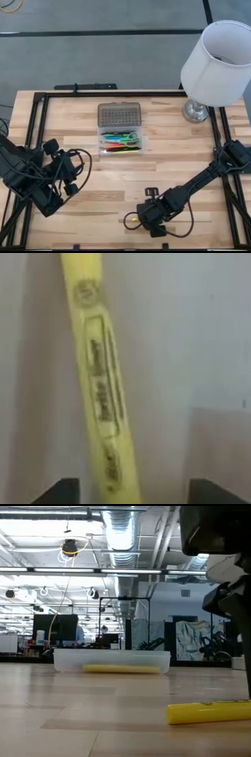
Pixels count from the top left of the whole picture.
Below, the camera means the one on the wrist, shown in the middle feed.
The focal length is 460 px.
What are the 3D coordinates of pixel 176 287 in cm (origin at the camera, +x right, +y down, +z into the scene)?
(1.2, -2.2, 11.9)

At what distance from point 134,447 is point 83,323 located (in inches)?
1.31

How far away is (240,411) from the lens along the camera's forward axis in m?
0.117

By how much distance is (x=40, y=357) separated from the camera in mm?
118

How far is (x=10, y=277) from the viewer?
0.119 meters

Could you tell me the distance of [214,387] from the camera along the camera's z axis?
0.386 ft

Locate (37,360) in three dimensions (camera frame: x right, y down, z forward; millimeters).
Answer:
(-23, -4, 118)

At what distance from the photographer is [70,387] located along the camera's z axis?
11.7 cm

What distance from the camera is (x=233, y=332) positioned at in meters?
0.118

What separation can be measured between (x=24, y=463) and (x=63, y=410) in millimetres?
17

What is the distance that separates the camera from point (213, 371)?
118 mm

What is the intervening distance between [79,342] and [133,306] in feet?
0.056

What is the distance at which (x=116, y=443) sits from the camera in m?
0.110

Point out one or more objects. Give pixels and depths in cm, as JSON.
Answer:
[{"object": "yellow highlighter", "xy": [101, 402], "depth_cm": 11.0}]

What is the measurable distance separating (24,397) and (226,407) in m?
0.051
